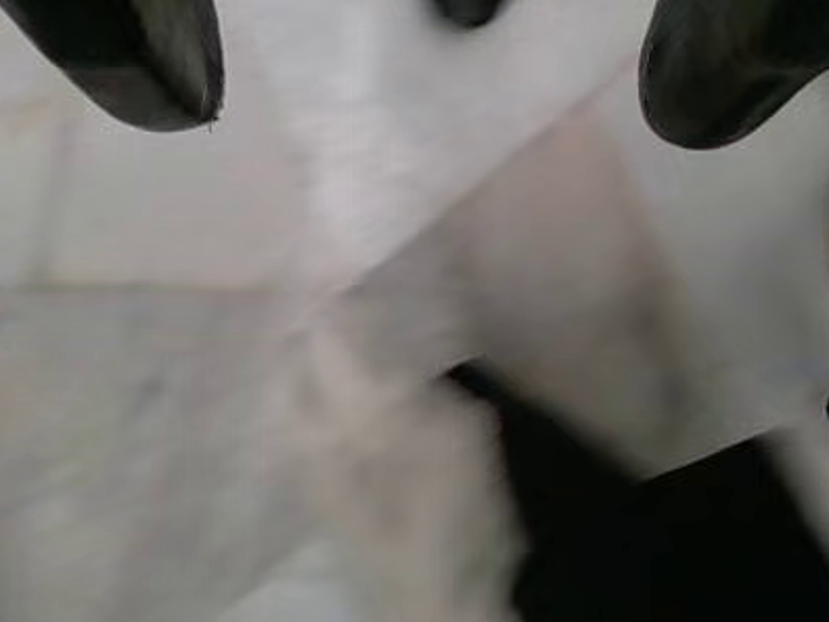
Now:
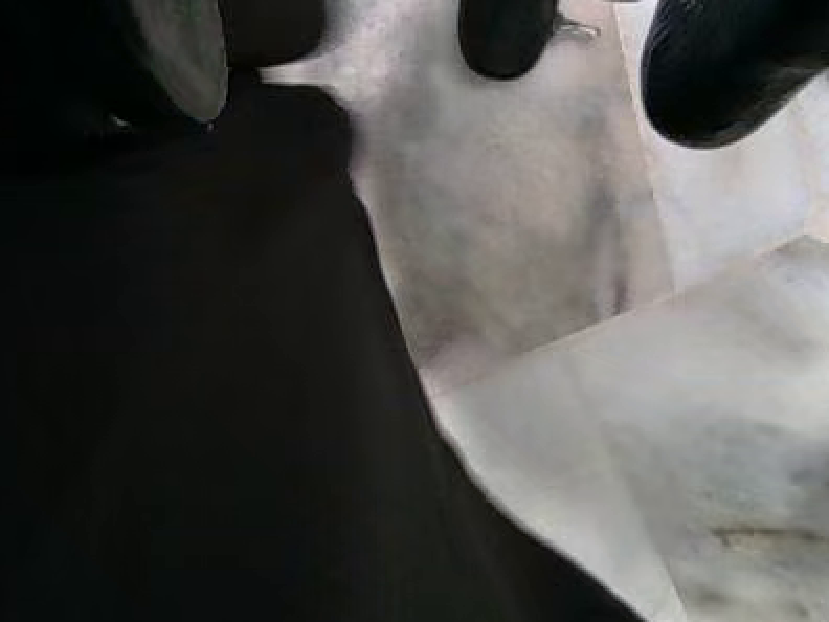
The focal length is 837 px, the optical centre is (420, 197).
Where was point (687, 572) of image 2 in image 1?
out of view
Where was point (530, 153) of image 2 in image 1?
[572, 383]
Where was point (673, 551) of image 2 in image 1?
out of view
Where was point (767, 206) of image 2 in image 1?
[814, 362]
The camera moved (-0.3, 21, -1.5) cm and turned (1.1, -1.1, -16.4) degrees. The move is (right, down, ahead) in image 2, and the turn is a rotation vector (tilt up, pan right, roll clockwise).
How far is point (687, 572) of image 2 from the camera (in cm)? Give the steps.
Match in image 1: out of view, so can't triangulate
Depth: about 65.4 cm
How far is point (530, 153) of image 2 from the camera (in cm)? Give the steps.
Match in image 1: (572, 383)
Lens distortion: small
With the camera's turn undone = (572, 383) rotated by (-1.1, 1.1, 16.4) degrees = (528, 438)
Parallax in y = 438 - 153 = 285 px
Pixels from centre = 438 - 197 = 241 px
Depth = (focal length * move down - pixels from centre * move ahead) / parallax = (837 * 21 - 241 * (-1.5)) / 285 = (17577 - (-361.5)) / 285 = 17938.5 / 285 = 62.9 cm
